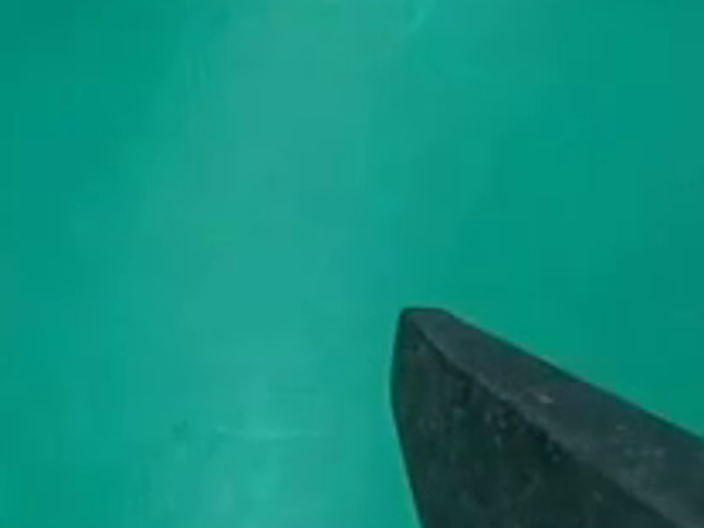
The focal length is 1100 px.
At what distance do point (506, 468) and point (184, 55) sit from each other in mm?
253

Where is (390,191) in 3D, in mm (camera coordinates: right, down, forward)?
(10, -21, 326)

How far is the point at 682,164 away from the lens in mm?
351

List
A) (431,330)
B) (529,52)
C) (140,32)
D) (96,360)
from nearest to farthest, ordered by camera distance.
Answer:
(431,330) → (96,360) → (140,32) → (529,52)

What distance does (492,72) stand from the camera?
0.35 m

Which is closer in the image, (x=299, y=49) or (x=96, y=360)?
(x=96, y=360)

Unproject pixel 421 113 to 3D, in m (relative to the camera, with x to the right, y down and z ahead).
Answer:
(0.019, -0.045, 0.336)

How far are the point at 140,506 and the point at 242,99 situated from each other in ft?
0.39

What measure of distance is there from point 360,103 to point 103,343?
10.6 cm

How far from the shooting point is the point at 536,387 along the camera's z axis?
9.2 cm

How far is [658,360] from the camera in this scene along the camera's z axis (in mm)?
330

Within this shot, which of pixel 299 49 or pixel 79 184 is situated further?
pixel 299 49

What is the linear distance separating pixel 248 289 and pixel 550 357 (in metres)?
0.08

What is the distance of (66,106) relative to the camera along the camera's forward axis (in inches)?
12.19

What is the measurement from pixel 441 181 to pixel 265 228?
5.4cm

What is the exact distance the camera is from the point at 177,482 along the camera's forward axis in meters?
0.29

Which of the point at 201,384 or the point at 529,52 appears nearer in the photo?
the point at 201,384

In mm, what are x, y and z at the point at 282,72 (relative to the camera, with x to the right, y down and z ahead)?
(-21, -57, 330)

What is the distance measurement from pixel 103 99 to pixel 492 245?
0.12 meters

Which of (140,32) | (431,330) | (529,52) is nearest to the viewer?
(431,330)

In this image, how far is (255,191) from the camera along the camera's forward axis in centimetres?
31.6

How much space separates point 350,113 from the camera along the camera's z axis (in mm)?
331

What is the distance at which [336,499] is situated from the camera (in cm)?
29.7
